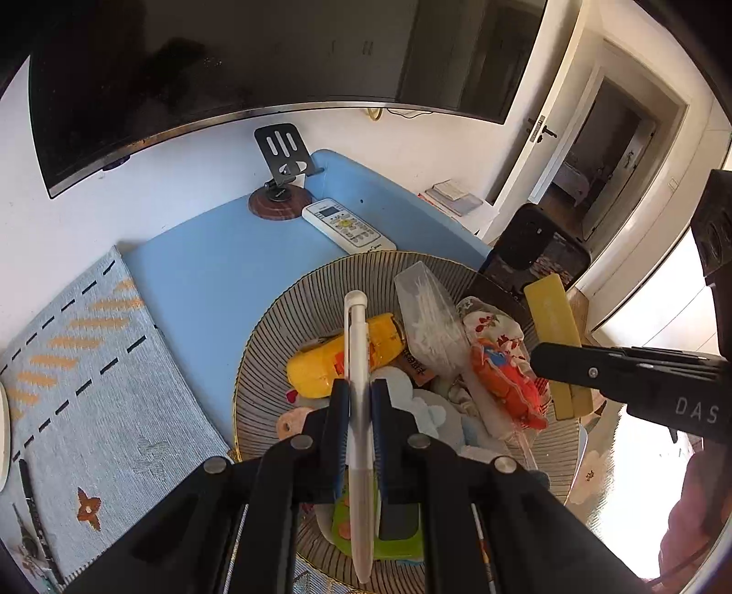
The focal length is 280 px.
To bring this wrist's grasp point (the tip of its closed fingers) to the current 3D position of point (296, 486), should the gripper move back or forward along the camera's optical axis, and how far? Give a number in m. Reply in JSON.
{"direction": "back", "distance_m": 0.068}

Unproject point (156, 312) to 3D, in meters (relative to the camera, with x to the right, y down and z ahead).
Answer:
(-0.212, 0.000, 0.239)

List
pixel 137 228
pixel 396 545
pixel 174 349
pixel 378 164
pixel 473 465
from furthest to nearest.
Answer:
pixel 378 164, pixel 137 228, pixel 174 349, pixel 396 545, pixel 473 465

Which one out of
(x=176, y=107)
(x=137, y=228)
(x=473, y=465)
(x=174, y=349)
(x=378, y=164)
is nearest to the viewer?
(x=473, y=465)

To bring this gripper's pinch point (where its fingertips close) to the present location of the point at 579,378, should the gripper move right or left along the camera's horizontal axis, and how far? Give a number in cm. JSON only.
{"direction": "right", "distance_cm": 8.4}

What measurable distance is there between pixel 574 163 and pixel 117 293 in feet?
14.17

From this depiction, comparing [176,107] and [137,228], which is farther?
[137,228]

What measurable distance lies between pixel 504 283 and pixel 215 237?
0.34 meters

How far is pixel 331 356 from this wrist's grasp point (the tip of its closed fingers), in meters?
0.04

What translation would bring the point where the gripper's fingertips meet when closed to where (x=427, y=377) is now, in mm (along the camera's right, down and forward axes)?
(49, 12, 65)

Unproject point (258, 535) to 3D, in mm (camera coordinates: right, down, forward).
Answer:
(-21, 46, 42)

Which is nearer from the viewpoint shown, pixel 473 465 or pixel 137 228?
pixel 473 465

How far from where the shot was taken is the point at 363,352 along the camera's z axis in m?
0.13

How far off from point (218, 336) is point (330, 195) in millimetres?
260

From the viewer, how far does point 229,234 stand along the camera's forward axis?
325 mm

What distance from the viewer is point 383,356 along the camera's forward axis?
0.18 meters

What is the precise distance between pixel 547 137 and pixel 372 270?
1617mm

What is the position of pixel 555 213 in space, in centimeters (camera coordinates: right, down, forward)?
(226.3, -114.9, 253.0)

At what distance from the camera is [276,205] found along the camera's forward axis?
1.201 feet

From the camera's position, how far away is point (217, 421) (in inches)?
7.81

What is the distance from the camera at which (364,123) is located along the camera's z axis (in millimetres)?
432

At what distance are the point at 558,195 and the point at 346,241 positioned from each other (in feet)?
13.54

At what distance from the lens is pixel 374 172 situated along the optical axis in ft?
1.16

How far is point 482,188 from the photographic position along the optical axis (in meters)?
1.12

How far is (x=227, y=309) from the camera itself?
262mm

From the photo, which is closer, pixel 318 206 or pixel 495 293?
pixel 495 293
